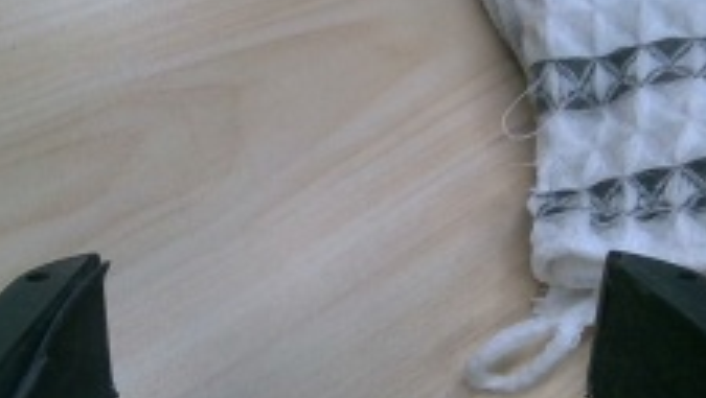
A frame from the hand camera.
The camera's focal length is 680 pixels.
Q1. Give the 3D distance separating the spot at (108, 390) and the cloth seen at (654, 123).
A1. 13.0 cm

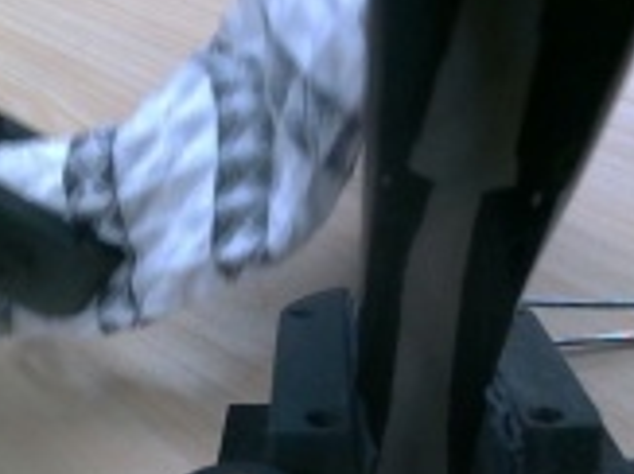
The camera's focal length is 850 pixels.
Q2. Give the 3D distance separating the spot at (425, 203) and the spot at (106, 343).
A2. 20.0 cm

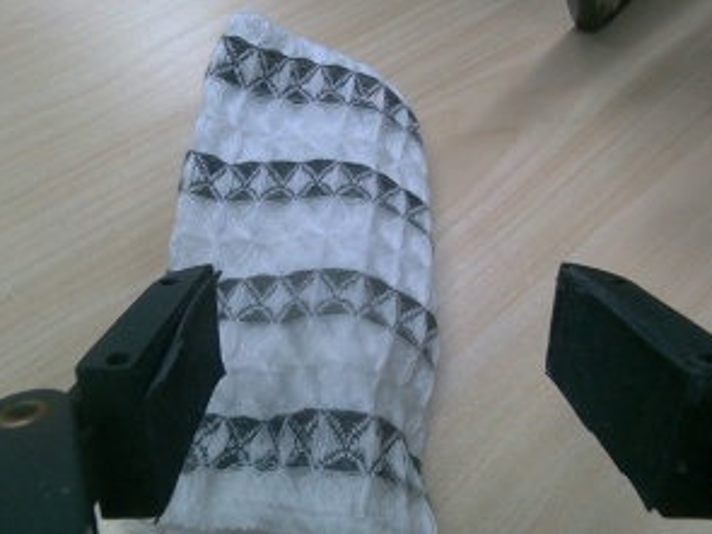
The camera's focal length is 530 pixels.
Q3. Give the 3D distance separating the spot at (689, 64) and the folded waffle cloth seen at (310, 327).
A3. 20.7 cm

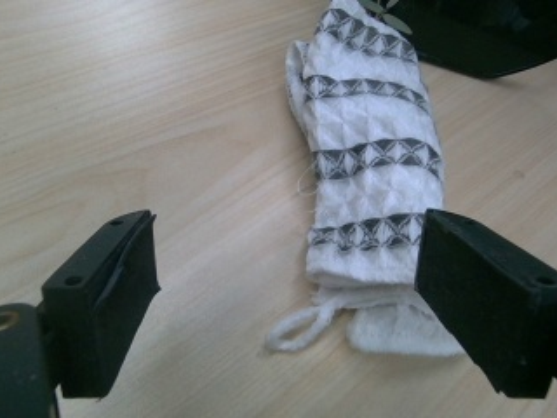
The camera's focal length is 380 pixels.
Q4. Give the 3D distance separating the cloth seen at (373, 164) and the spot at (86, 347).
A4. 12.4 cm

